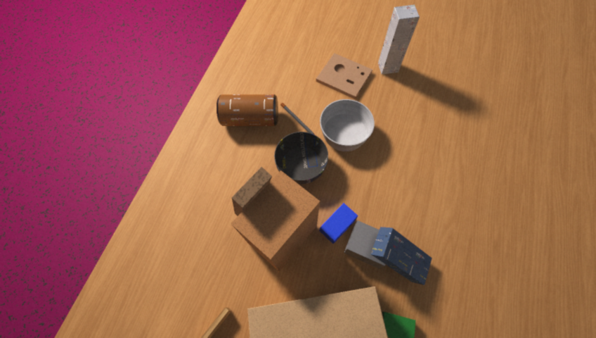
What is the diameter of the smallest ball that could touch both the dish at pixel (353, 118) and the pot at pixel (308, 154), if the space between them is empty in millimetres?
14
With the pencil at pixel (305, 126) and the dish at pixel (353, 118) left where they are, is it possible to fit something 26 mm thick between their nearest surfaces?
no
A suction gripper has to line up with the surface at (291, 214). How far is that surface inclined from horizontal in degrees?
0
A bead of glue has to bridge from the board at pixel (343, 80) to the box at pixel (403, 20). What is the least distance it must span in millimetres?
21
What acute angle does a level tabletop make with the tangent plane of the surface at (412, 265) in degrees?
38
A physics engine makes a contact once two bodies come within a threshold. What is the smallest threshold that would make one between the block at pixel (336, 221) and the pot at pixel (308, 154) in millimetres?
68
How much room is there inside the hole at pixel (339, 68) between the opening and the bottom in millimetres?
9
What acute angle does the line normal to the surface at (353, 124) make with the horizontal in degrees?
90
